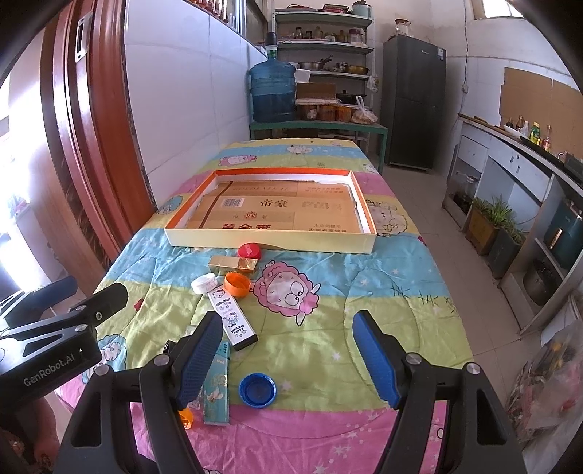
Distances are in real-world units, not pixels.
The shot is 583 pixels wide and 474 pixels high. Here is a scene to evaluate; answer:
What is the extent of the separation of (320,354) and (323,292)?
0.244 ft

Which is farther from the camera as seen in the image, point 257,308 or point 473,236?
point 473,236

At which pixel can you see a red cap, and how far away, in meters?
(249,251), 0.282 meters

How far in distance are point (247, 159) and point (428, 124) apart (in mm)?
2165

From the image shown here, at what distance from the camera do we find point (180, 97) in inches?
16.79

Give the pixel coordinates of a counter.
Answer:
(517, 156)

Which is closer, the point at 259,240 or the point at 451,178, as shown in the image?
the point at 259,240

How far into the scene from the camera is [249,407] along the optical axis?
0.508 ft

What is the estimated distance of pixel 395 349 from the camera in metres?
0.079

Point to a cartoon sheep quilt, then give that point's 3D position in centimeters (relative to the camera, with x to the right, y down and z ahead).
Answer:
(328, 328), at (3.9, 7.3, 21.3)

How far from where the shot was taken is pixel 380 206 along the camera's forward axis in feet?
1.273

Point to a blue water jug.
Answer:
(271, 91)

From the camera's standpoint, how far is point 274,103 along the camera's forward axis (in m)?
1.090

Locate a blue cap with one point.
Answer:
[257,389]

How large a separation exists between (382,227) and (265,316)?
0.770ft

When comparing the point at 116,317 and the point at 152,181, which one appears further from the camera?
the point at 152,181

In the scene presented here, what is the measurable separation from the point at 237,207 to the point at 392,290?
0.280 metres

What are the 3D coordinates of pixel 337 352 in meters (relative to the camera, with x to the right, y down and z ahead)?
(0.046, 0.091, 0.193)

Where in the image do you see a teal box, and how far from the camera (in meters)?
(217,393), 0.155 meters

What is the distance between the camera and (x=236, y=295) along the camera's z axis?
23.4 centimetres

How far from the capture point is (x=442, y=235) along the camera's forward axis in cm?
117.2

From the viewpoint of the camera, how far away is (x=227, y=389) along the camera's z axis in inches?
6.43

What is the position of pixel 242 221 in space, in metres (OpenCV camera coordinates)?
(-0.075, -0.054, 0.351)
